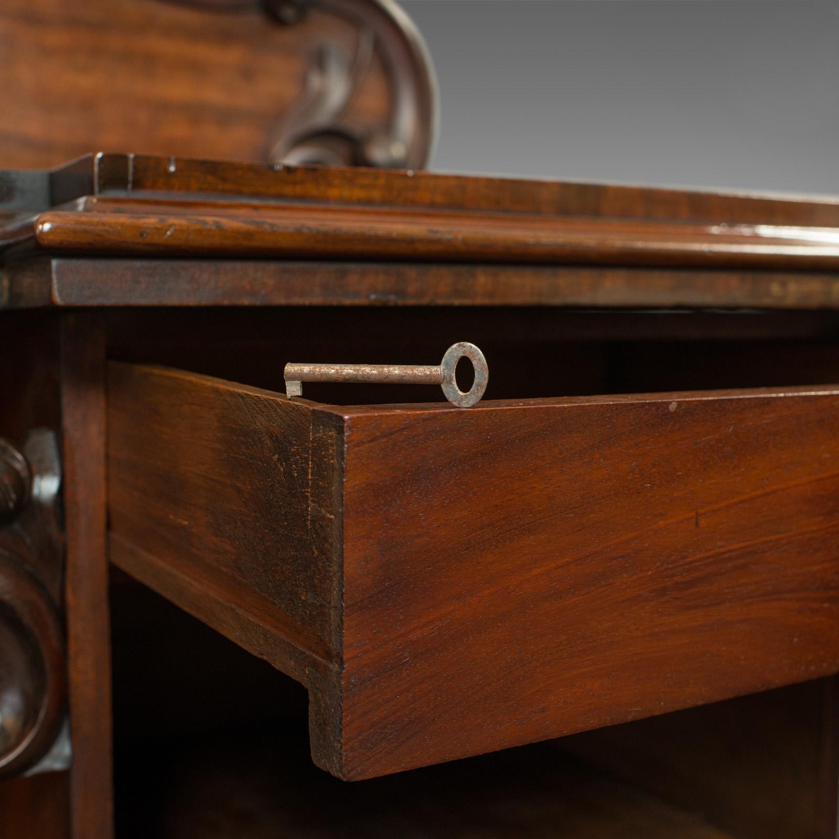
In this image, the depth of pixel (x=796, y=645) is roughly 20.1 inches.
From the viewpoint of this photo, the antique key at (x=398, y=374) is 16.8 inches away.
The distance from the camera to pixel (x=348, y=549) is 16.2 inches.
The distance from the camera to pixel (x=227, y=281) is 21.1 inches.
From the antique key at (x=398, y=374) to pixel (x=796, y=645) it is 6.5 inches.
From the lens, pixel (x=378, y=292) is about 22.2 inches away.
